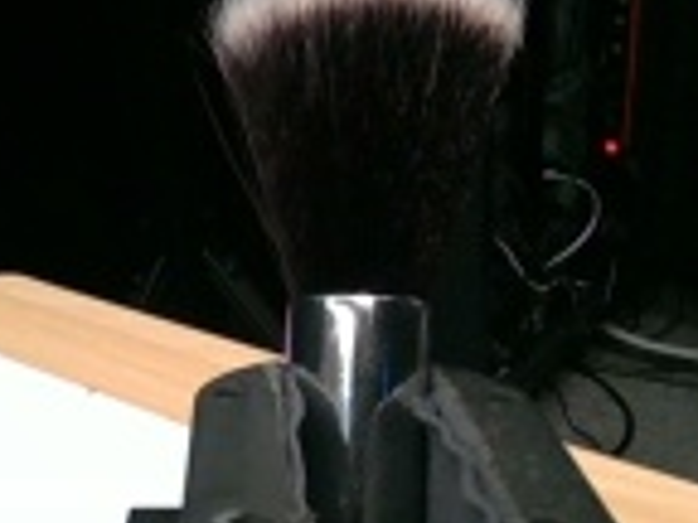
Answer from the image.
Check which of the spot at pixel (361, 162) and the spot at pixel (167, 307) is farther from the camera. spot at pixel (167, 307)
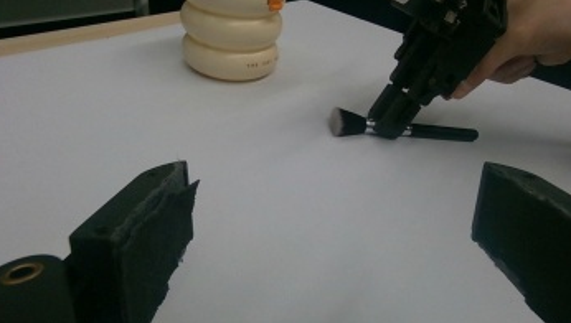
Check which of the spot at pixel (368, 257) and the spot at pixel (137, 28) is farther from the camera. spot at pixel (137, 28)
